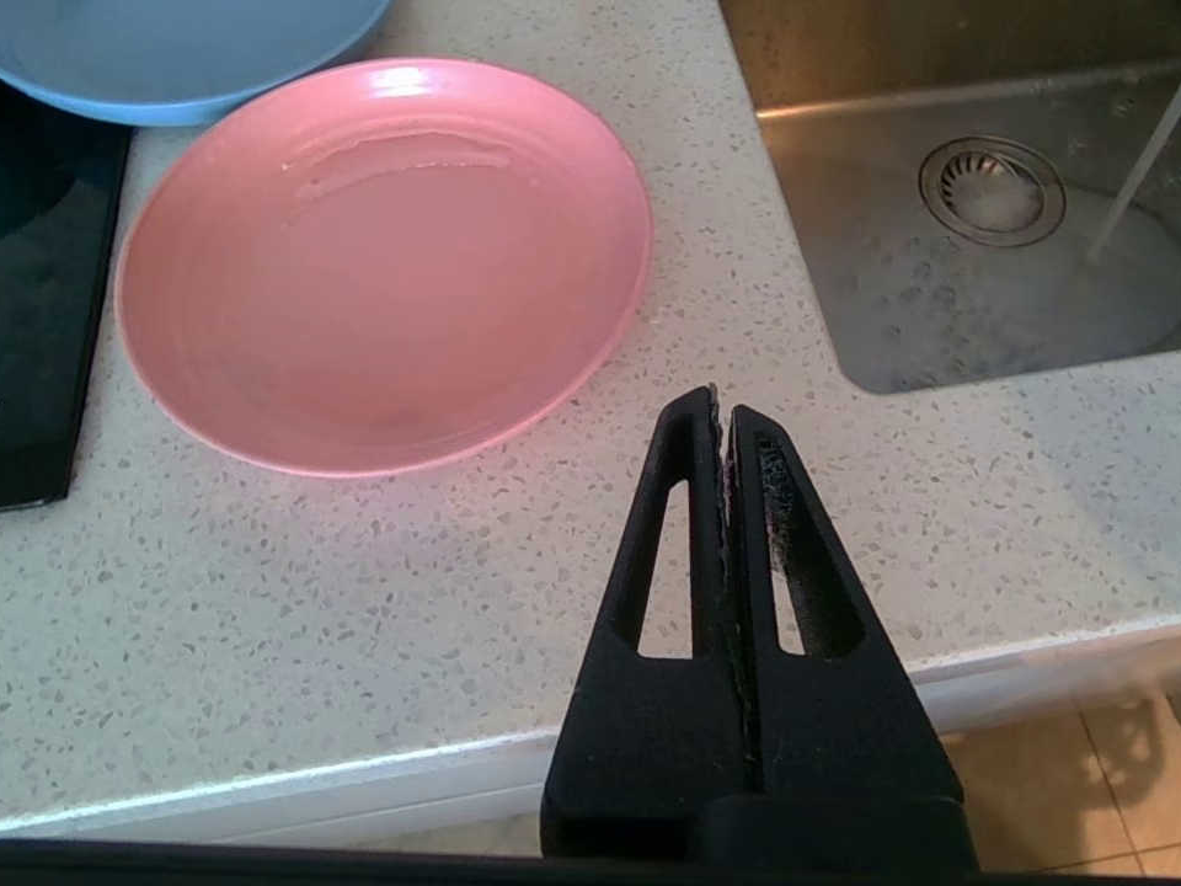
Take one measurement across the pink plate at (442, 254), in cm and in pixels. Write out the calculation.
Physical size: about 20.2 cm
Edge pixels: (121, 326), (649, 208)
Apparent size = sqrt((649 - 121)^2 + (326 - 208)^2) = 541 px
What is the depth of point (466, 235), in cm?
34.4
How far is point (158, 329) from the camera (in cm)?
30.1
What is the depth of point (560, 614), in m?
0.27
